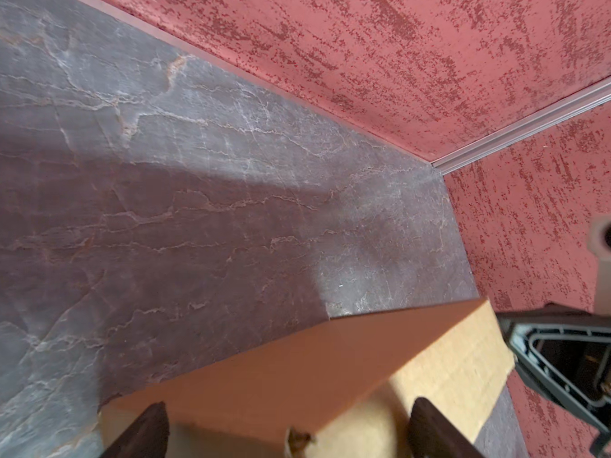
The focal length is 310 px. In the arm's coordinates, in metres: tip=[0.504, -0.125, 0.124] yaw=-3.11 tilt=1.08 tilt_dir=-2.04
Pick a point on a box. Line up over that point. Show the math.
Box: at (289, 419)
Going straight down, the gripper lands at: (284, 420)
Offset right in the image ≈ -0.012 m
Offset up in the image ≈ 0.001 m
Image right, in the arm's axes = (cos(yaw), sin(yaw)) = (cos(-3.11), sin(-3.11)) = (-1.000, -0.032)
Image up, in the arm's axes = (-sin(yaw), cos(yaw)) = (0.032, -1.000)
Move = offset right · image right + offset up · image up = -0.012 · (-1.000, -0.032) + 0.001 · (0.032, -1.000) = (0.012, -0.001) m
New position = tip + move = (0.504, -0.125) + (0.012, -0.001) = (0.516, -0.126) m
Distance to move = √(0.012² + (-0.001)²) = 0.012 m
Lined up already (within 0.02 m)? 0.012 < 0.02, so yes
